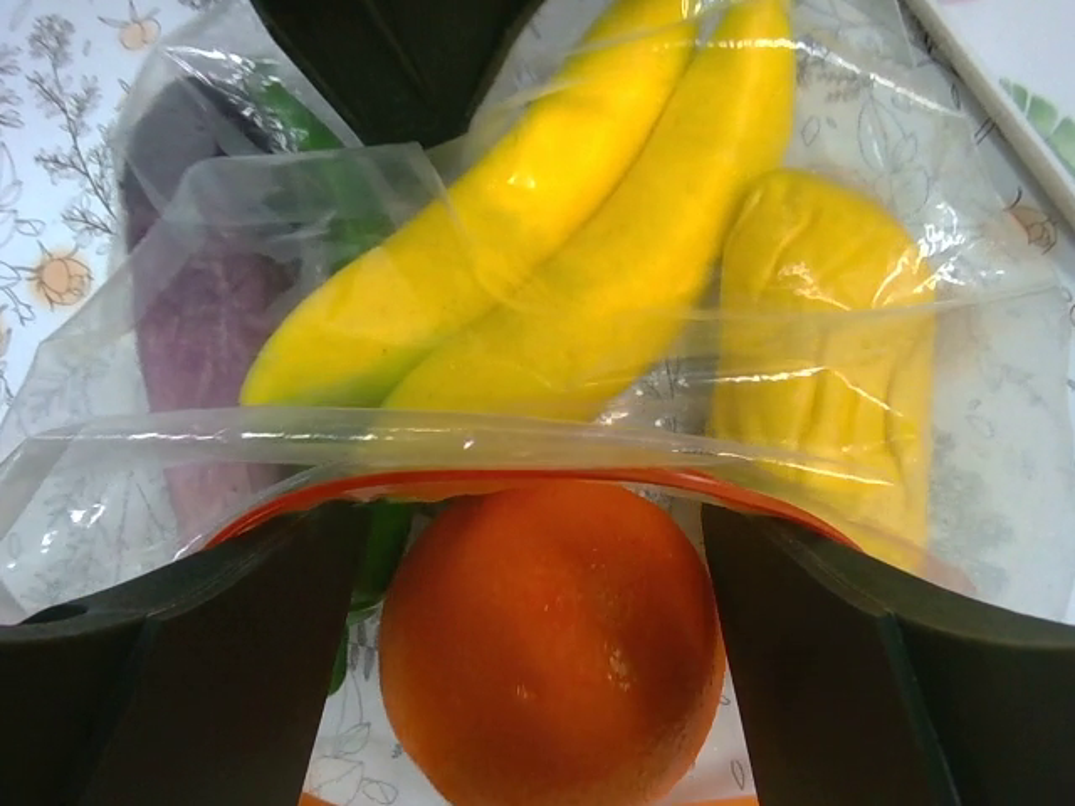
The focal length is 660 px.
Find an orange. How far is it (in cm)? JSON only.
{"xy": [555, 654], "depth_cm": 12.2}
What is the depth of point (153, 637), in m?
0.068
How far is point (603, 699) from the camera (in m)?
0.120
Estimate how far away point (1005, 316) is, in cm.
18.9
